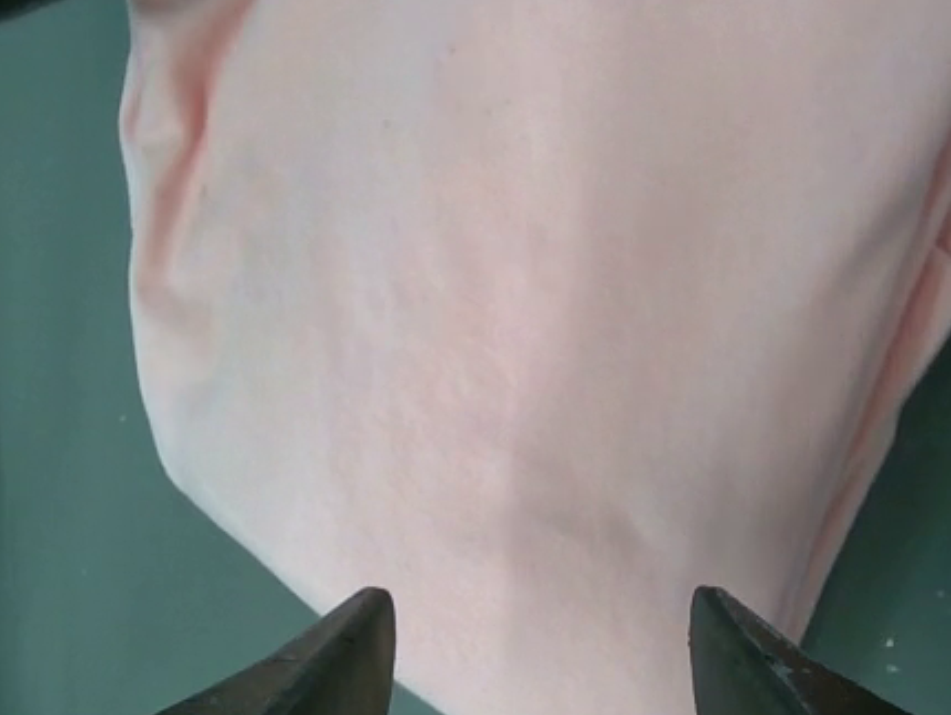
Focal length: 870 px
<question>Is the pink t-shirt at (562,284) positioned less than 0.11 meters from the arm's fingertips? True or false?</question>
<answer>True.</answer>
